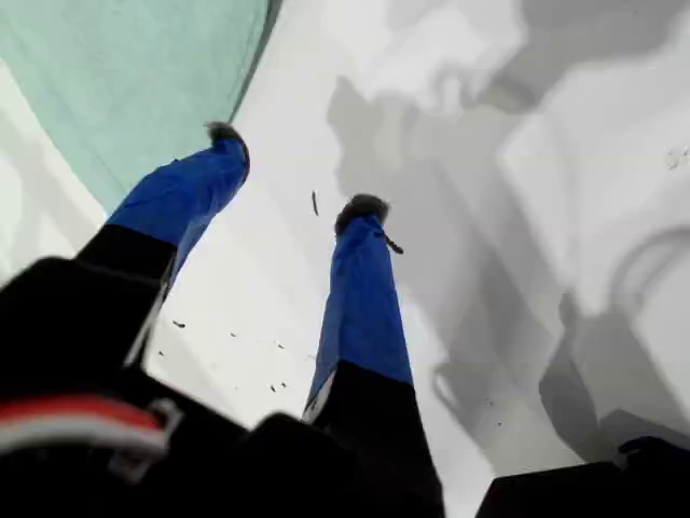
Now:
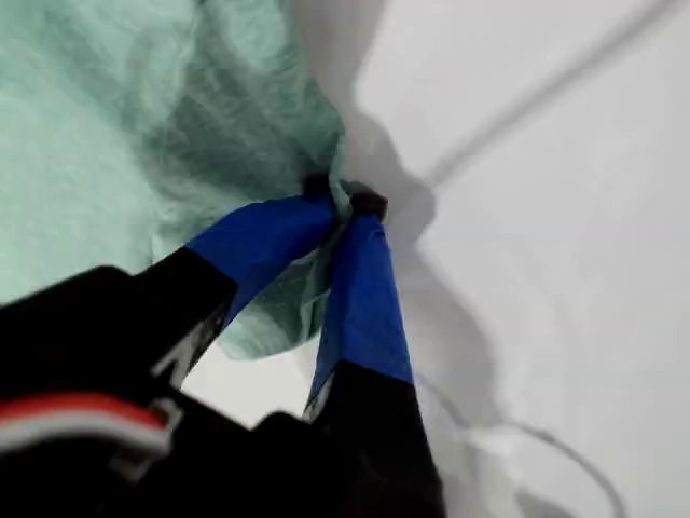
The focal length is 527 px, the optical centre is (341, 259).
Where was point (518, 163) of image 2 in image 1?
out of view
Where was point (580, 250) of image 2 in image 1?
out of view
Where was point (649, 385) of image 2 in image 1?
out of view
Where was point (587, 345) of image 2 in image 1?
out of view
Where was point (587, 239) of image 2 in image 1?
out of view
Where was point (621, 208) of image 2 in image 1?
out of view
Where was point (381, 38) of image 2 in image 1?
out of view
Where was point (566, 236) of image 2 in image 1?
out of view
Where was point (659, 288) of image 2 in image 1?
out of view
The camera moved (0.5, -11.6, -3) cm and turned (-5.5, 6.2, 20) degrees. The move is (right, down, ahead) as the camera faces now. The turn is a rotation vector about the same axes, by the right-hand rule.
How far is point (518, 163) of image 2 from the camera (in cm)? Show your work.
Same point in image 1: out of view, so can't triangulate
Depth by eye ≈ 15.5 cm
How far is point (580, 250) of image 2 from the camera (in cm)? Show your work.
Same point in image 1: out of view, so can't triangulate
Depth by eye ≈ 16.3 cm
